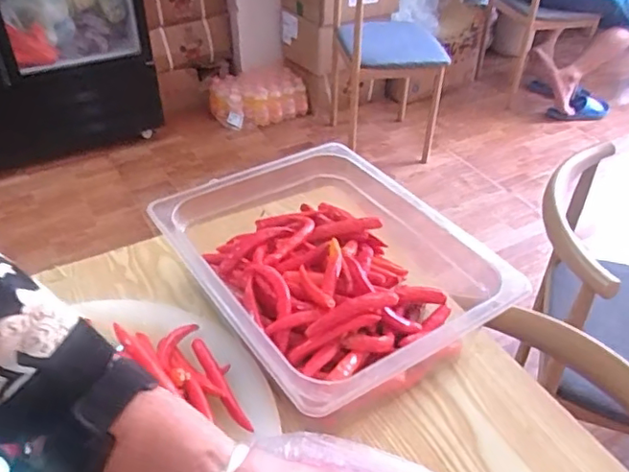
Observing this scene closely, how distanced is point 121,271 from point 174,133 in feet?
5.524

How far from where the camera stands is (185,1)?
2.257 meters

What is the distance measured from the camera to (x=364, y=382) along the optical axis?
1.516 ft

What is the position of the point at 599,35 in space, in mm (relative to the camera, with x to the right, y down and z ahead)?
(1179, -826, 2428)

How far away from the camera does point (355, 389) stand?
46.0 cm

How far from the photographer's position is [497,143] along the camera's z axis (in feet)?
7.417

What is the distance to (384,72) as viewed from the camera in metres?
1.924

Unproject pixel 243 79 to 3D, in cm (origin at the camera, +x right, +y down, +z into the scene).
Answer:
(-29.1, -63.8, 239.0)

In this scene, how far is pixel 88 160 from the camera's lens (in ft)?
7.188

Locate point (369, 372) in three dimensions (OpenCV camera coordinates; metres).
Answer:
(0.044, 0.109, 0.469)

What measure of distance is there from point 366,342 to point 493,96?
7.145ft

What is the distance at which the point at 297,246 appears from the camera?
670 mm

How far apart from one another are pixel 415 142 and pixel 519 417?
71.79 inches

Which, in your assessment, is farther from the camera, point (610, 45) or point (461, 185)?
point (610, 45)

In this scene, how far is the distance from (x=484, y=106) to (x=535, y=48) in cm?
37.0

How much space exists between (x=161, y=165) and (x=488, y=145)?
4.134ft

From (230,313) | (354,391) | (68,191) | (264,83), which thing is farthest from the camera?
(264,83)

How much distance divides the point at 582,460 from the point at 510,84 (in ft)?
8.189

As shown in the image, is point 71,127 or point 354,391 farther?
point 71,127

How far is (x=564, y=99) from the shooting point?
2.439 meters

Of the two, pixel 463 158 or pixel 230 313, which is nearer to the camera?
pixel 230 313

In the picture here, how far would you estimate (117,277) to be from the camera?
0.693m

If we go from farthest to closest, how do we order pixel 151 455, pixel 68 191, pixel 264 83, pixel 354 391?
pixel 264 83 → pixel 68 191 → pixel 354 391 → pixel 151 455
